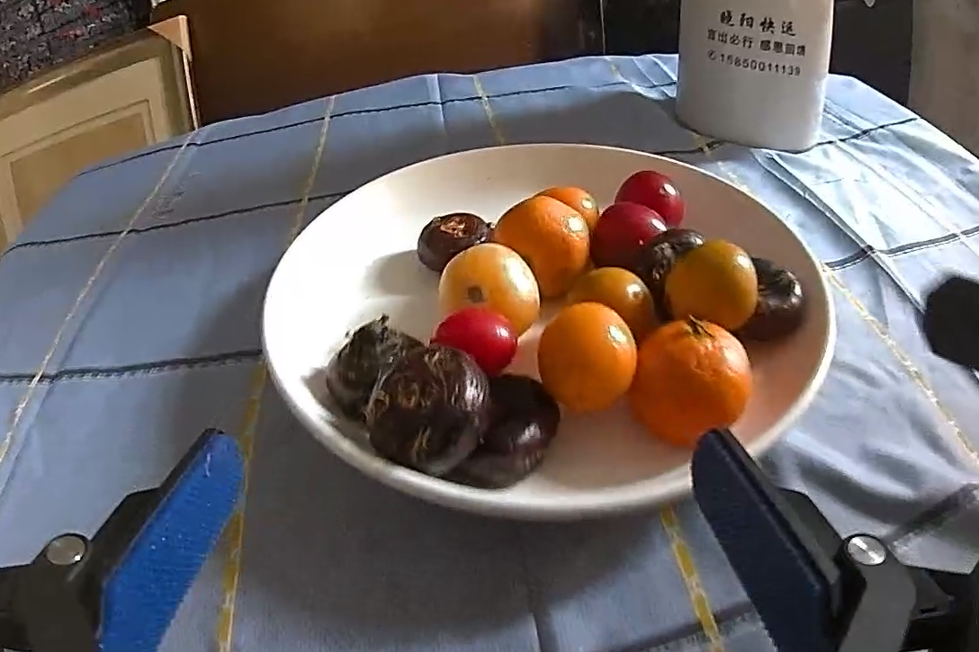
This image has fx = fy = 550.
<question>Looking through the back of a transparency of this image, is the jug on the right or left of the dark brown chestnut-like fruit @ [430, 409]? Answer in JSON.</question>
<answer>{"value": "left"}</answer>
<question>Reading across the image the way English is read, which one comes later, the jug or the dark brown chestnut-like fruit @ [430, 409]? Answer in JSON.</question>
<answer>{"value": "the jug"}</answer>
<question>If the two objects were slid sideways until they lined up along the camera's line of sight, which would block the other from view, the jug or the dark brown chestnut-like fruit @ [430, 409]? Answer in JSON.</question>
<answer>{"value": "the dark brown chestnut-like fruit"}</answer>
